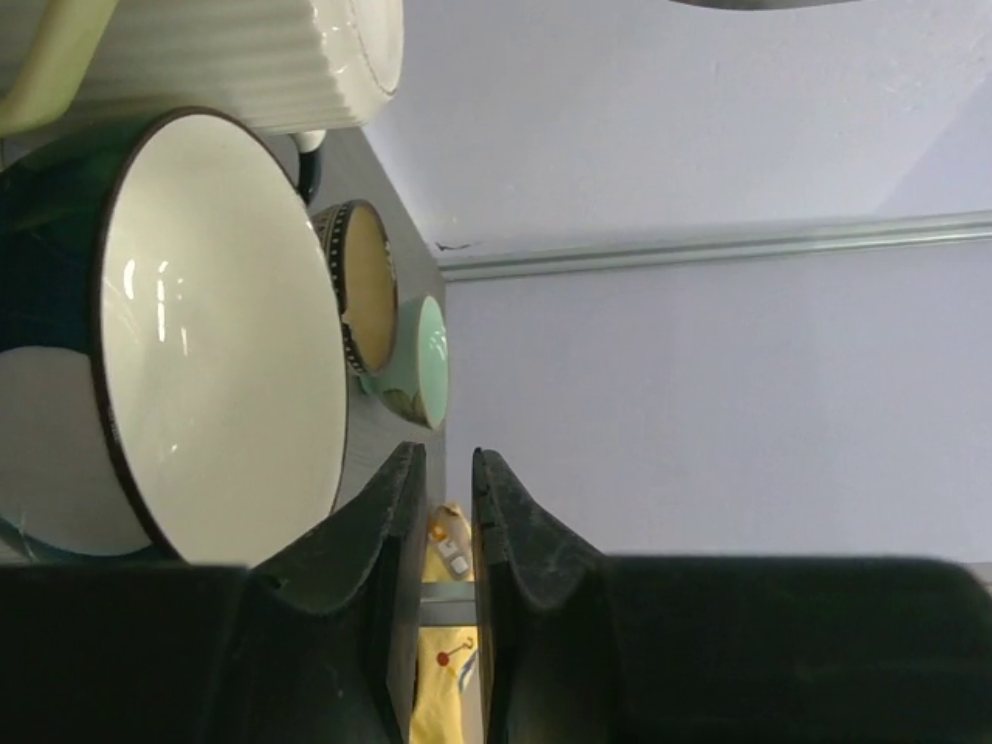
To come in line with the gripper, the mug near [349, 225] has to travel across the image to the right.
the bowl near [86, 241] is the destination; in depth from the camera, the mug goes closer
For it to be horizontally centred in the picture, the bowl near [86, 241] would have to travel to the right.
